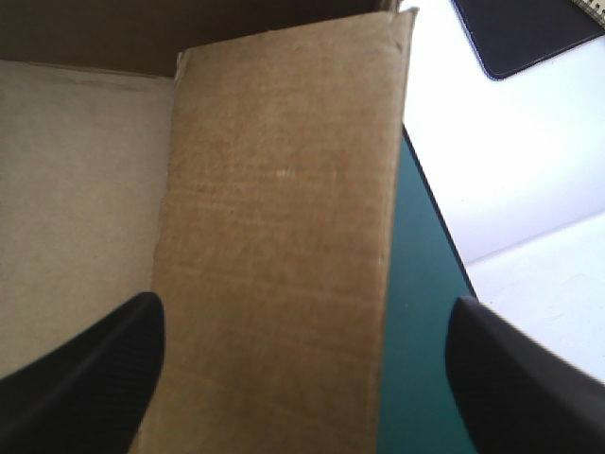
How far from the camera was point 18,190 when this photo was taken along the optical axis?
239mm

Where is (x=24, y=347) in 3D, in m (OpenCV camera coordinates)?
(-0.139, 0.071, 0.236)

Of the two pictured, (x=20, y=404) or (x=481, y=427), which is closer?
(x=20, y=404)

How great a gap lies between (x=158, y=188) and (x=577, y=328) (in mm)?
241

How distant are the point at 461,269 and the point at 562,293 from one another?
6.3 cm

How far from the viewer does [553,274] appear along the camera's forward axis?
0.265 m

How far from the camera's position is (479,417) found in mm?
104

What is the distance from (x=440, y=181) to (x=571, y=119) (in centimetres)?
8.3

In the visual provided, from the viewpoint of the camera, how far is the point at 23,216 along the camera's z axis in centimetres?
23.8

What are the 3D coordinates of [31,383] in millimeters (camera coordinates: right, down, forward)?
(-44, 29, 77)

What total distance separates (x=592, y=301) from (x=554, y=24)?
6.29 inches

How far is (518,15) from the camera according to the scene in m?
0.274

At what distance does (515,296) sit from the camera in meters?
0.264

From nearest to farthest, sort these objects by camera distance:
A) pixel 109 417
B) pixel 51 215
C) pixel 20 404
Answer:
pixel 20 404 → pixel 109 417 → pixel 51 215

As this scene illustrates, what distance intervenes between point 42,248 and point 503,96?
0.863 ft

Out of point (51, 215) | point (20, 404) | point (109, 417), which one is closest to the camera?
point (20, 404)

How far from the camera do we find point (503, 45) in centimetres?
27.3

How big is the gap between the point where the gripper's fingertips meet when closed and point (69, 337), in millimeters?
167

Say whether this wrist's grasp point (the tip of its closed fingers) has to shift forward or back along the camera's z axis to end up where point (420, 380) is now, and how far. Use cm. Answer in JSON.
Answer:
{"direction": "forward", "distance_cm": 11.7}

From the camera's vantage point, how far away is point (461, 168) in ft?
0.880

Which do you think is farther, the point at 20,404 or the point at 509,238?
the point at 509,238

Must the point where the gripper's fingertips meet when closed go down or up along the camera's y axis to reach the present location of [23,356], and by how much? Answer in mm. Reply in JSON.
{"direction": "down", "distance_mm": 43}

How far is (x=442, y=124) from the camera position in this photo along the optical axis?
269 mm

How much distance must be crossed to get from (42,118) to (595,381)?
254 mm

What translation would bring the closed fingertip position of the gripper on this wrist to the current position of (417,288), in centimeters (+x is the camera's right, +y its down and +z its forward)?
(5.9, 1.2, 12.3)

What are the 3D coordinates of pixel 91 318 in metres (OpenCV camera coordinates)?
(-0.106, 0.057, 0.237)

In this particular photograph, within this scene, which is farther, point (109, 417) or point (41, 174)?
point (41, 174)
